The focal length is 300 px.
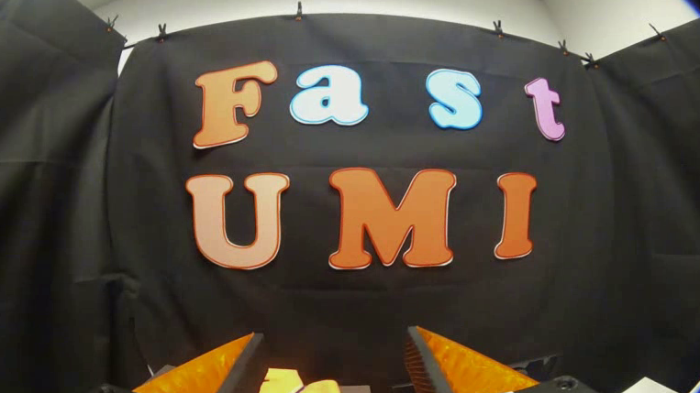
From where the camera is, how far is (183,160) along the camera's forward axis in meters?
0.838

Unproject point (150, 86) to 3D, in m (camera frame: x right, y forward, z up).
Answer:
(-0.730, 0.832, 0.481)

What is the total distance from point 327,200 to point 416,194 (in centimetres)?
26.3

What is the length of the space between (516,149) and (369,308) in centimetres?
80.1

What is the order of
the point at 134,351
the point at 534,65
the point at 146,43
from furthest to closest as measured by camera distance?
the point at 534,65 > the point at 146,43 > the point at 134,351

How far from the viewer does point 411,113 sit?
0.910m

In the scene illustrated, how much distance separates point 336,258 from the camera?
844 millimetres

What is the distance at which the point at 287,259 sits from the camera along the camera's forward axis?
2.753 feet

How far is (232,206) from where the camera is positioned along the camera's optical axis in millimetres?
835

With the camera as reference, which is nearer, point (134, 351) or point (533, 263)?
point (134, 351)

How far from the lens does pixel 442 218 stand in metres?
0.876

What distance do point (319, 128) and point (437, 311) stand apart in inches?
30.24

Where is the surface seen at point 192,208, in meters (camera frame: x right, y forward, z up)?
(-0.492, 0.831, -0.039)

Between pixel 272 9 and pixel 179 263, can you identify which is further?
pixel 272 9

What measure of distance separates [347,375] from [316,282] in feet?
1.346

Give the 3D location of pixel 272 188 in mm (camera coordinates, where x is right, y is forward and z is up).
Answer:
(-224, 843, 29)

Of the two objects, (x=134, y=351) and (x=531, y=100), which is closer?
(x=134, y=351)

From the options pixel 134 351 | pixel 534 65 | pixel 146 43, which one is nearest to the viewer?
pixel 134 351

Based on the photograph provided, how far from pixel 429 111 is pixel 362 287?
0.677 m

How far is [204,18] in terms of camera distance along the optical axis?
35.74 inches

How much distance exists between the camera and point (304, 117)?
2.890ft

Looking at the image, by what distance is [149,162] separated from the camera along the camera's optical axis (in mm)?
814

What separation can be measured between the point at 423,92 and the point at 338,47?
35.1 centimetres
